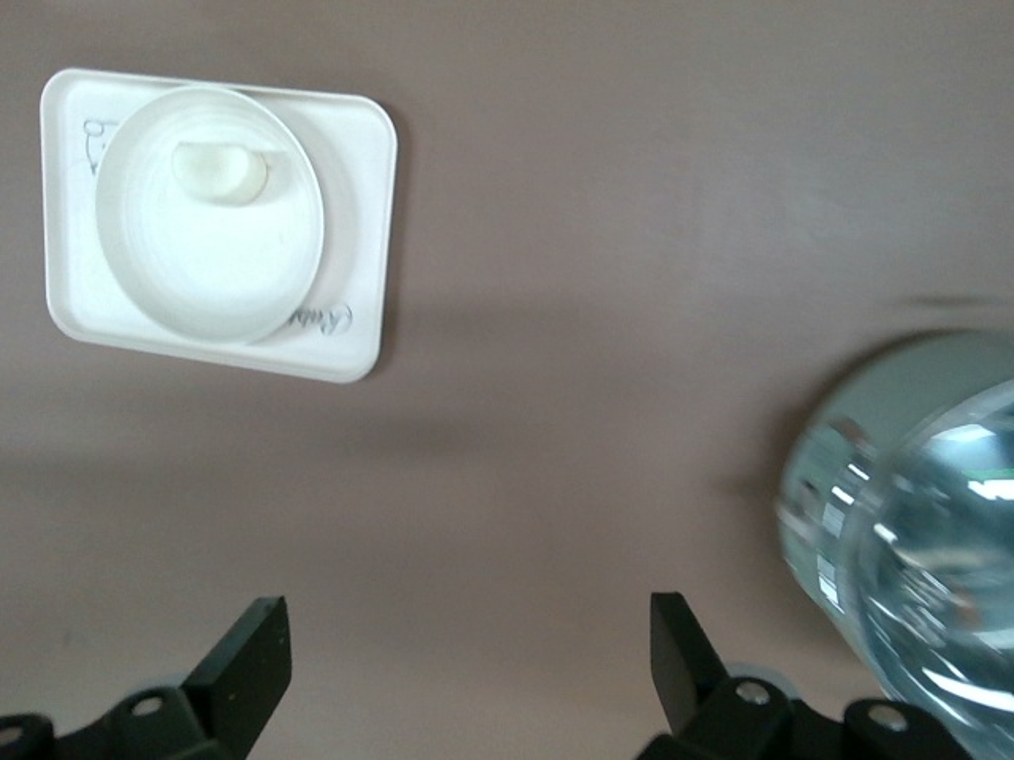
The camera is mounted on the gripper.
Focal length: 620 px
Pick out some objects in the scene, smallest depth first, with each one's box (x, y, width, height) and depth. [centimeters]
white rectangular tray: [40, 70, 358, 313], 46.9 cm
white round bowl: [95, 86, 230, 256], 50.2 cm

